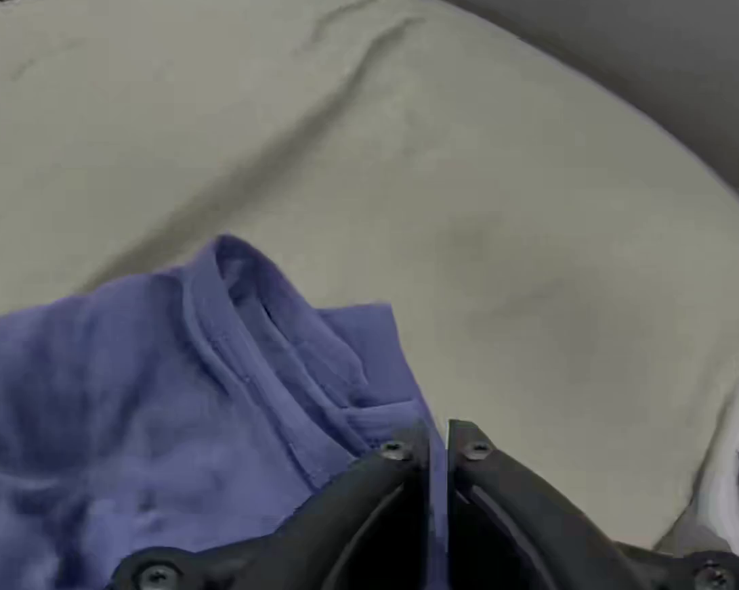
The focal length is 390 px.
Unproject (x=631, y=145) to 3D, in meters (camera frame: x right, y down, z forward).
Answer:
(0.362, -0.206, 0.424)

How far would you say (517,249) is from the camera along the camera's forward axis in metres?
0.238

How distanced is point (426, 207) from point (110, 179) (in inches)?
8.31

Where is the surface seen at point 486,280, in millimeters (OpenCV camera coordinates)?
(68, -8, 218)

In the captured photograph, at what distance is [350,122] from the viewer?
0.982ft

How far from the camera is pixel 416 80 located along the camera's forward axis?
0.399m

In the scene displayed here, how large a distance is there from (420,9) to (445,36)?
287 millimetres

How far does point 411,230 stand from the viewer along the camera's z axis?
23.1 cm

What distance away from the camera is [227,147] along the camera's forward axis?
249mm

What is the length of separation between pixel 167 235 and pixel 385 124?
0.676ft

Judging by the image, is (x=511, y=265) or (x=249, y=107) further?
(x=249, y=107)

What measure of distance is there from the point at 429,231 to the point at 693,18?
28.35 inches

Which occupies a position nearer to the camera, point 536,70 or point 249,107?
point 249,107

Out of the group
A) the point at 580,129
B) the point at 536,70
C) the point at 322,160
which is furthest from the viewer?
the point at 536,70

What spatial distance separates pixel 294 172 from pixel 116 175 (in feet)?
0.401

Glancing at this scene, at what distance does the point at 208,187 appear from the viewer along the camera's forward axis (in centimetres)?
21.8

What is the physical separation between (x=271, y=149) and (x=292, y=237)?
88 mm

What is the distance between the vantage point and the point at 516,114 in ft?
1.297

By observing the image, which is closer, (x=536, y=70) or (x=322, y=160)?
(x=322, y=160)

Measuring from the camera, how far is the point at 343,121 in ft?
0.977

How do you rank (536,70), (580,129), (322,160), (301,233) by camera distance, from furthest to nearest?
(536,70) → (580,129) → (322,160) → (301,233)

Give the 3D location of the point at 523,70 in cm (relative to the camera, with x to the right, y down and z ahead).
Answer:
(25.4, -38.6, 54.8)

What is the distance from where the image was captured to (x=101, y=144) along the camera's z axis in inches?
9.08
